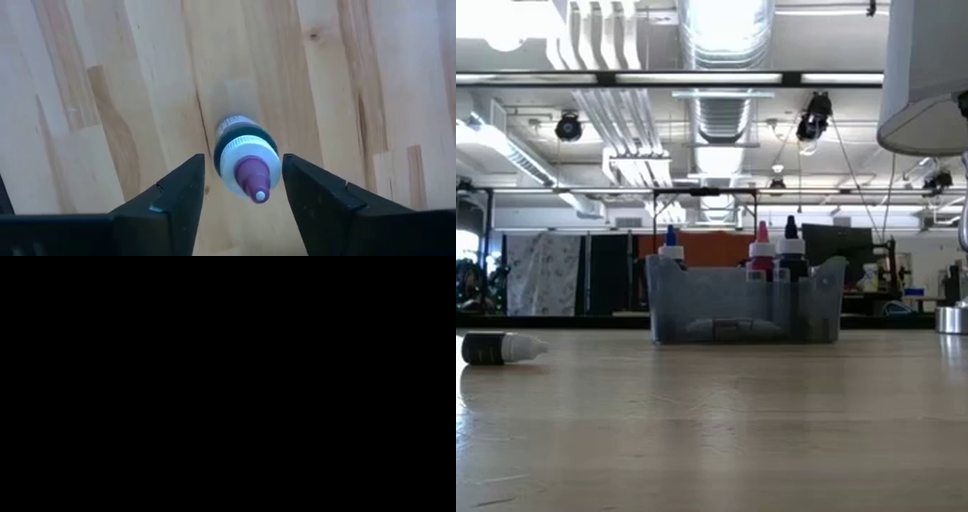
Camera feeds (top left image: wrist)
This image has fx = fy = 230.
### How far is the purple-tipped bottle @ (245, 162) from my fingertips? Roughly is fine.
1 centimetre

